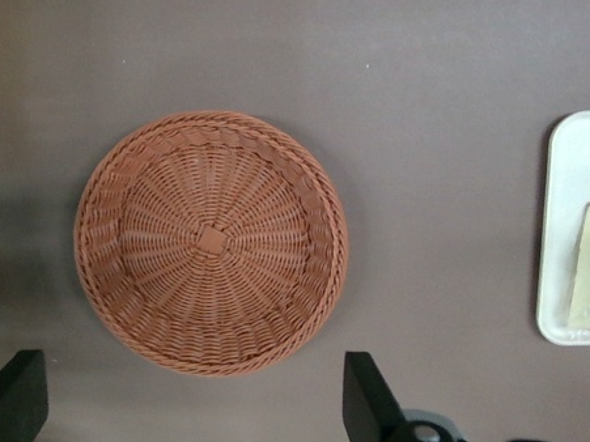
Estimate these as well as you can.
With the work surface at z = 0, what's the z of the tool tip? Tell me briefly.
The drop is 423 mm.

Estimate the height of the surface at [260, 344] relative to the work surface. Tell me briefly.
Its height is 44 mm.

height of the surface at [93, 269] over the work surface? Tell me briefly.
Its height is 48 mm.

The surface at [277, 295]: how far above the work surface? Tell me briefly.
Its height is 18 mm.

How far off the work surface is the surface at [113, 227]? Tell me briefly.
It's 20 mm up.

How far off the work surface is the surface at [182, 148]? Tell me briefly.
Its height is 17 mm.

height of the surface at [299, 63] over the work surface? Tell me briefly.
Its height is 0 mm.

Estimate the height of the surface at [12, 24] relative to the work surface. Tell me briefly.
Its height is 0 mm.

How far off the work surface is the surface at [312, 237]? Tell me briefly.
It's 23 mm up.

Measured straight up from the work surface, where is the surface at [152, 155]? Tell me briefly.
Its height is 25 mm.

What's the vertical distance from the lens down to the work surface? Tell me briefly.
It's 574 mm up.

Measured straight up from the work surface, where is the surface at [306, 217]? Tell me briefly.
It's 20 mm up.

